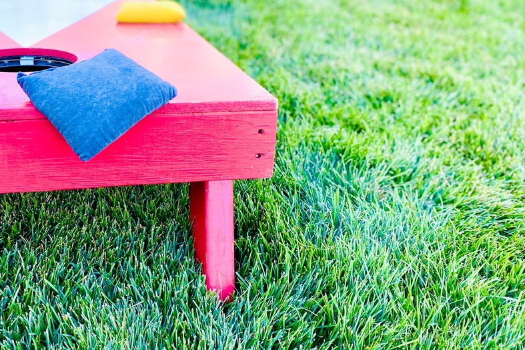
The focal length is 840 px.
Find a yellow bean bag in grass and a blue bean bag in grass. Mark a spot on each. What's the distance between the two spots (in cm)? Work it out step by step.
Yellow bean bag in grass: at (151, 11), depth ≈ 161.8 cm
Blue bean bag in grass: at (96, 98), depth ≈ 112.9 cm
Offset in the image plane ≈ 18.4 cm
Depth offset = 161.8 − 112.9 = 48.9 cm
Total distance = √(offset in the image plane² + depth offset²) = √(18.4² + 48.9²) = 52.2 cm
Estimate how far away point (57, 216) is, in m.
1.386
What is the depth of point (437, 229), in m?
1.372
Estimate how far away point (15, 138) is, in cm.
114.9
